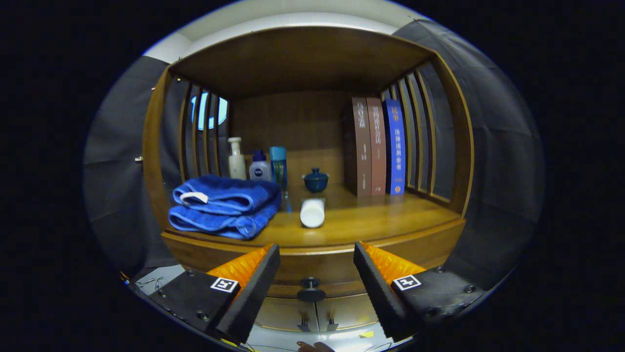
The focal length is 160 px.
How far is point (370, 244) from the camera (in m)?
0.171
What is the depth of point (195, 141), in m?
0.286
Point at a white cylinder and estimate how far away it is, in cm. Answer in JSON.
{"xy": [312, 212], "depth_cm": 22.6}
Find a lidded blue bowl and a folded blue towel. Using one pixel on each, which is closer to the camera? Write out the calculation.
Lidded blue bowl: at (316, 181), depth ≈ 40.2 cm
Folded blue towel: at (222, 206), depth ≈ 20.4 cm
Comparison: 20.4 < 40.2
Closer to the camera: folded blue towel
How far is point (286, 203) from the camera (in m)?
0.337
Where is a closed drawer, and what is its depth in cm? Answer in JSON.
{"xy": [322, 273], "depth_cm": 16.5}
